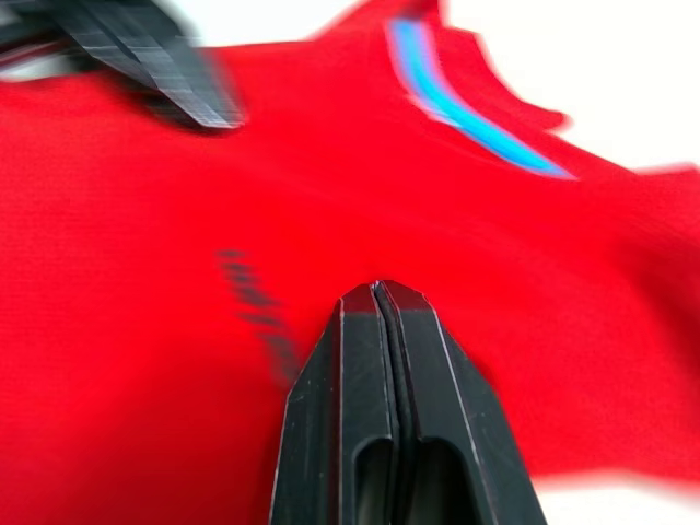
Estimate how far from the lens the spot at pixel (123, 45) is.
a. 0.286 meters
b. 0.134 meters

b.

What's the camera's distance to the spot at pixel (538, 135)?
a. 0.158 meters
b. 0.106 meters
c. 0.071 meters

a.

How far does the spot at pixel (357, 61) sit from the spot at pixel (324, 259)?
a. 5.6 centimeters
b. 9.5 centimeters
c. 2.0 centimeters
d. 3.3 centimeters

b.

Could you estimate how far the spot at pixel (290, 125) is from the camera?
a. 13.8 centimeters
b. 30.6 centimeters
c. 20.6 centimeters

a.

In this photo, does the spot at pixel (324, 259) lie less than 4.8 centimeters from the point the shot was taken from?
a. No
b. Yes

a.

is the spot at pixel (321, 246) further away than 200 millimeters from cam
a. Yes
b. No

b.

